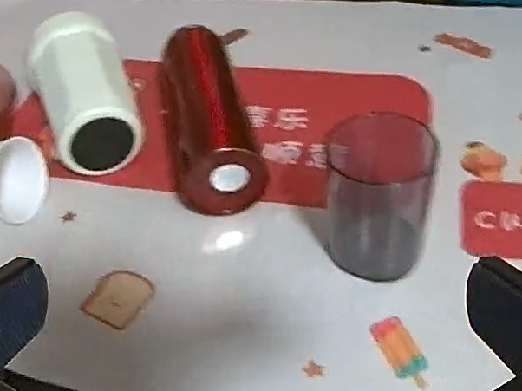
If I put my fingers on the right side of the dark translucent cup at [381, 159], from the camera's view, are they between the dark translucent cup at [381, 159] and the small white cup at [0, 178]?
No
If the robot kept only the right half of the image, would the dark translucent cup at [381, 159] still be visible?
Yes
If the small white cup at [0, 178] were nudged toward the picture's centre line, which way would it travel, left or right?
Right
